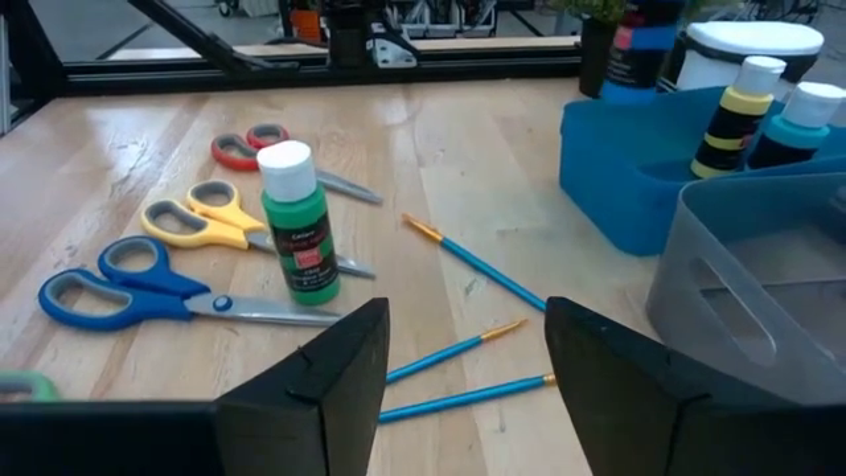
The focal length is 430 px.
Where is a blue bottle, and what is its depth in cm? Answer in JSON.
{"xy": [797, 130], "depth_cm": 28.7}
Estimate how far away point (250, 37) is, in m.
2.779
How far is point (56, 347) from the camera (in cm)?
24.3
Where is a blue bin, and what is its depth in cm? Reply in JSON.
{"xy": [629, 144], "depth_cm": 38.0}
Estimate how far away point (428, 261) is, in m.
0.300
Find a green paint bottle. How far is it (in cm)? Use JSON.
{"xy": [292, 196], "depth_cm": 21.8}
